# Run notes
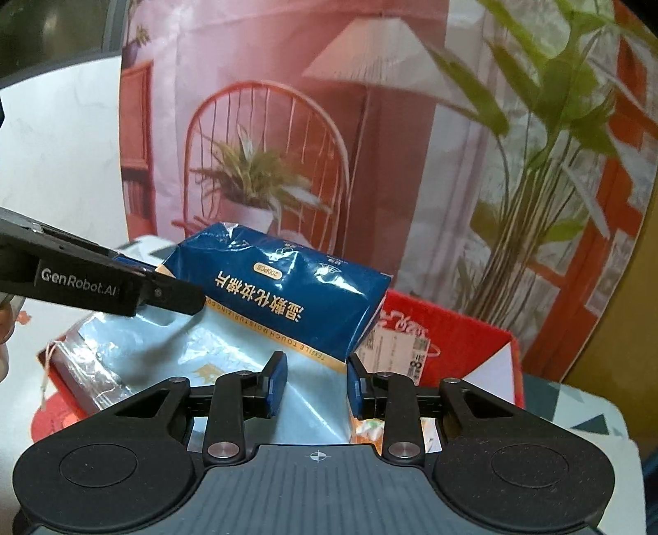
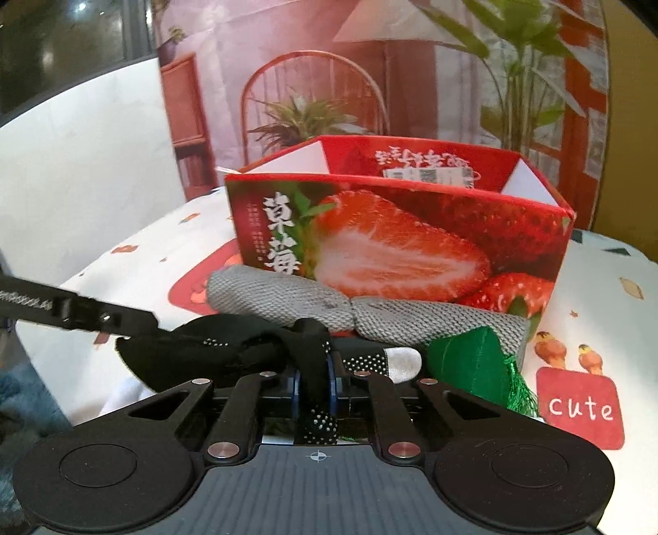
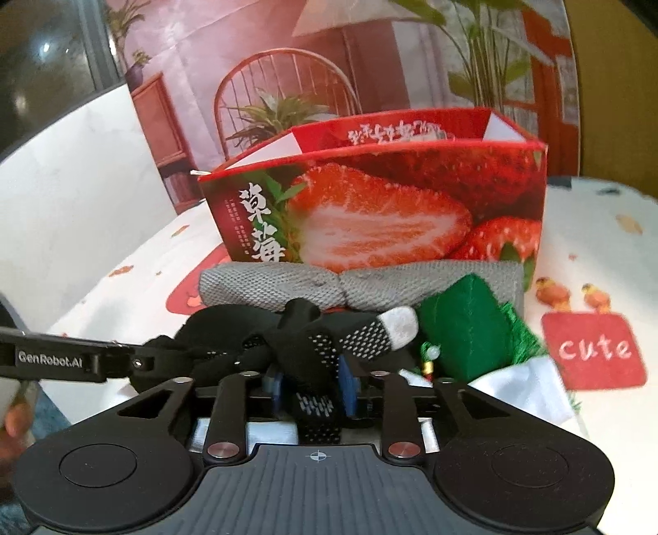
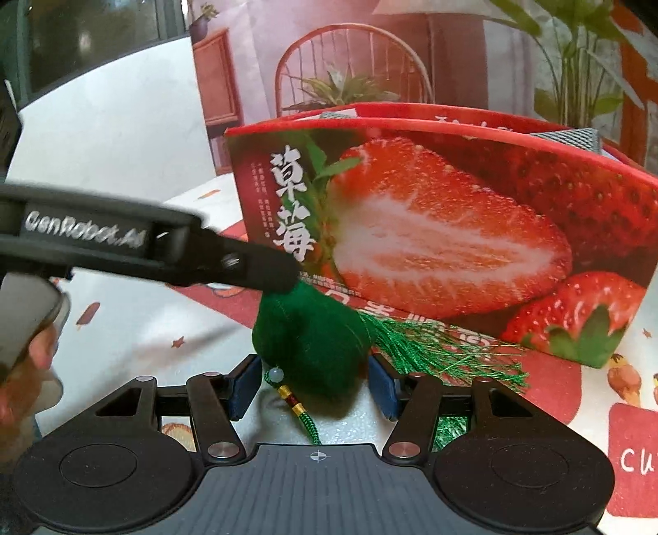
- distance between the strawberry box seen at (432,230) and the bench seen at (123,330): 0.248 m
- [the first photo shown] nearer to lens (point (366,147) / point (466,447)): point (466,447)
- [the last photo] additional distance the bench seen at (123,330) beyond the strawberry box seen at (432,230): 0.066 m
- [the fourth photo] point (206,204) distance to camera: 0.459 m
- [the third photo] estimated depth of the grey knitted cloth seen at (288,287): 0.264 m
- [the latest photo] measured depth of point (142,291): 0.273 m
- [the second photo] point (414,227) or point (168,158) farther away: point (168,158)
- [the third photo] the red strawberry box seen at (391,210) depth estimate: 0.223 m
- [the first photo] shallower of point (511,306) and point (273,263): point (273,263)
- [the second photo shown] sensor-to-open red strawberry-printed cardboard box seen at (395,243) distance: 0.231 m
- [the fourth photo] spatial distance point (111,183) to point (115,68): 0.468 m
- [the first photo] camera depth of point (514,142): 0.330 m
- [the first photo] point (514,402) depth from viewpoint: 0.167 m
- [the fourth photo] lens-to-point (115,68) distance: 0.742 m
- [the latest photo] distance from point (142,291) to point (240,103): 0.705 m
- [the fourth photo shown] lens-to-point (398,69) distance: 0.480 m
